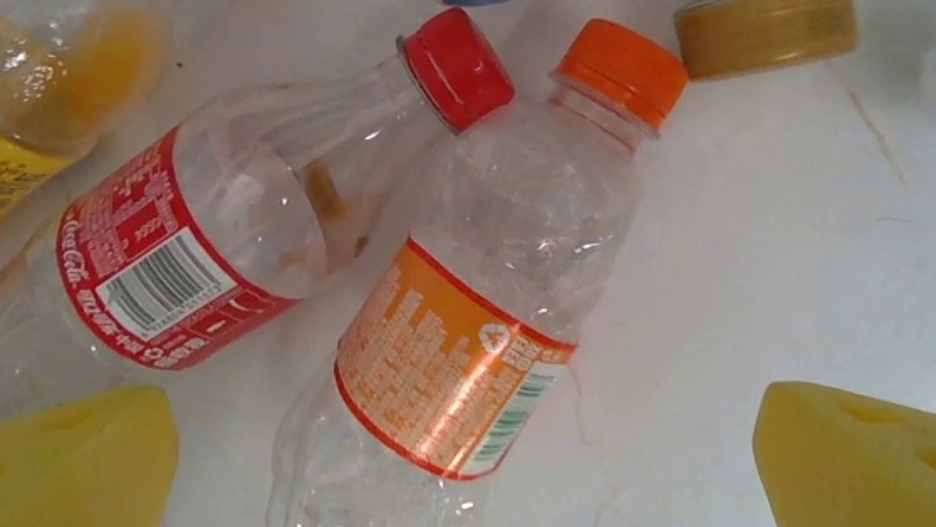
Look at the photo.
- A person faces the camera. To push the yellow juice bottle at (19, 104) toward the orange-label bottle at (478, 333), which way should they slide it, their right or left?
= left
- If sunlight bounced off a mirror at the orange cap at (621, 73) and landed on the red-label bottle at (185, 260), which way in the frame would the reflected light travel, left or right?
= left
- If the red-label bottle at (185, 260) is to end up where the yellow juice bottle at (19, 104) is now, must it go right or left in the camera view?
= left
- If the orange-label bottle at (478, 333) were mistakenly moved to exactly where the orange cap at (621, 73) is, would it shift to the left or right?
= right
